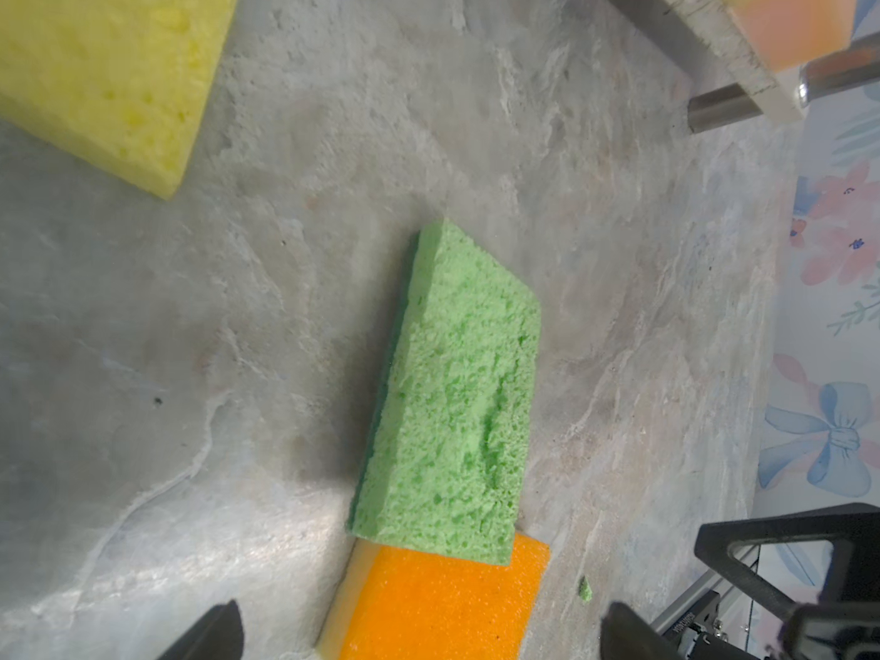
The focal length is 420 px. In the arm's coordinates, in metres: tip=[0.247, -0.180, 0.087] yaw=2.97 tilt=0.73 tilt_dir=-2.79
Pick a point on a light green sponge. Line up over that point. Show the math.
Light green sponge: pixel (440, 488)
Spot straight below the gripper: (286, 512)
Gap right in the picture: about 0.043 m
Gap up in the picture: about 0.008 m
Picture right, in the arm's axes = (cos(yaw), sin(yaw)) = (cos(2.97), sin(2.97)) = (-0.985, 0.171)
Picture up, in the arm's axes = (-sin(yaw), cos(yaw)) = (-0.171, -0.985)
Move = gap right * picture right + gap up * picture up = 0.043 * (-0.985, 0.171) + 0.008 * (-0.171, -0.985) = (-0.044, -0.001) m
Goal = tip + move = (0.247, -0.180) + (-0.044, -0.001) = (0.203, -0.181) m
Distance to move = sqrt((-0.044)^2 + (-0.001)^2) = 0.044 m
Already lined up (within 0.02 m)? 0.044 >= 0.02, so no
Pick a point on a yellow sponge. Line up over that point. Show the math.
Yellow sponge: pixel (94, 71)
Spot straight below the gripper: (286, 512)
Gap right in the picture: about -0.048 m
Gap up in the picture: about 0.117 m
Picture right, in the arm's axes = (cos(yaw), sin(yaw)) = (cos(2.97), sin(2.97)) = (-0.985, 0.171)
Picture up, in the arm's axes = (-sin(yaw), cos(yaw)) = (-0.171, -0.985)
Move = gap right * picture right + gap up * picture up = -0.048 * (-0.985, 0.171) + 0.117 * (-0.171, -0.985) = (0.027, -0.123) m
Goal = tip + move = (0.247, -0.180) + (0.027, -0.123) = (0.274, -0.303) m
Distance to move = sqrt(0.027^2 + (-0.123)^2) = 0.126 m
Already lined up (within 0.02 m)? 0.126 >= 0.02, so no
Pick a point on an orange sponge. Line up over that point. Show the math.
Orange sponge: pixel (427, 616)
Spot straight below the gripper: (286, 512)
Gap right in the picture: about 0.054 m
Gap up in the picture: about -0.053 m
Picture right, in the arm's axes = (cos(yaw), sin(yaw)) = (cos(2.97), sin(2.97)) = (-0.985, 0.171)
Picture up, in the arm's axes = (-sin(yaw), cos(yaw)) = (-0.171, -0.985)
Move = gap right * picture right + gap up * picture up = 0.054 * (-0.985, 0.171) + (-0.053) * (-0.171, -0.985) = (-0.044, 0.061) m
Goal = tip + move = (0.247, -0.180) + (-0.044, 0.061) = (0.203, -0.119) m
Distance to move = sqrt((-0.044)^2 + 0.061^2) = 0.075 m
Already lined up (within 0.02 m)? 0.075 >= 0.02, so no
